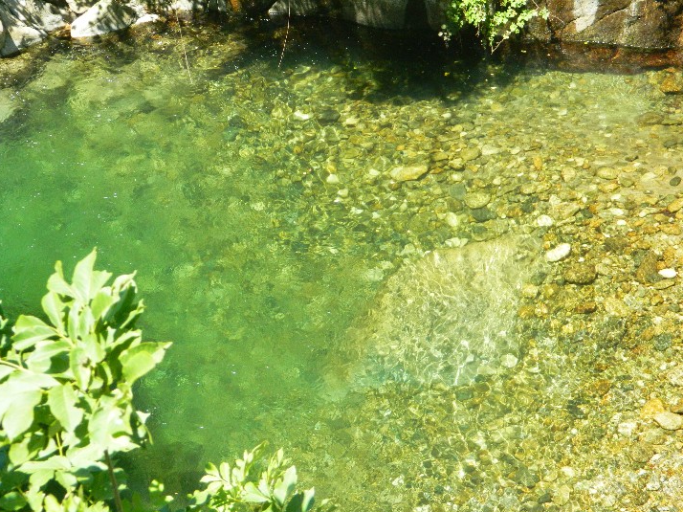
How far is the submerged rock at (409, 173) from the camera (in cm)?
606.2
